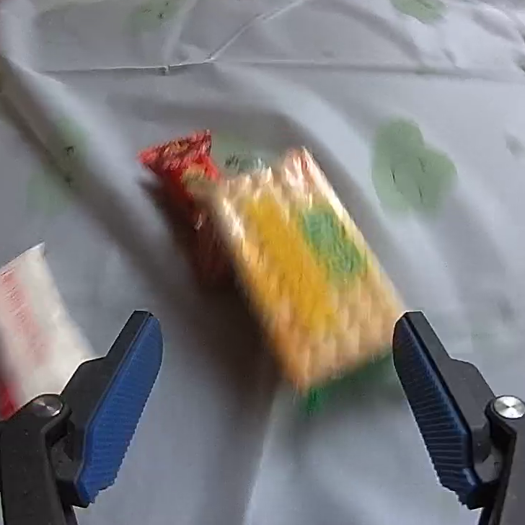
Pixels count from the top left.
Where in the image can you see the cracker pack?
(301, 266)

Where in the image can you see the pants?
not in view

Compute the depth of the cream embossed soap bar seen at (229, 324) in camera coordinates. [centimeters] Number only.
not in frame

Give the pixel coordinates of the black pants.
no black pants in view

